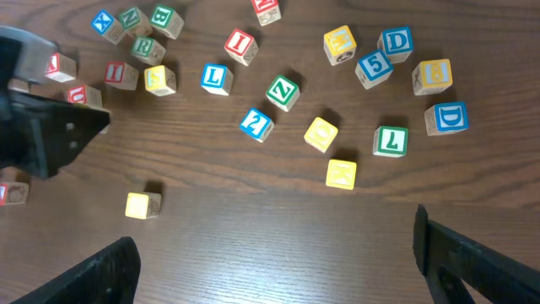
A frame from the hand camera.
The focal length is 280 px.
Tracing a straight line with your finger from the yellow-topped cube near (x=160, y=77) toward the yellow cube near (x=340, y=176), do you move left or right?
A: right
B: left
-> A: right
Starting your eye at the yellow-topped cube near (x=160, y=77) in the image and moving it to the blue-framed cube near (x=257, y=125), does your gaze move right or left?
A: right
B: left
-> A: right
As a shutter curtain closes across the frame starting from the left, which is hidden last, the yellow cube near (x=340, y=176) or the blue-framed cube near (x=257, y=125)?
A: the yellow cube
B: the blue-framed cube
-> A: the yellow cube
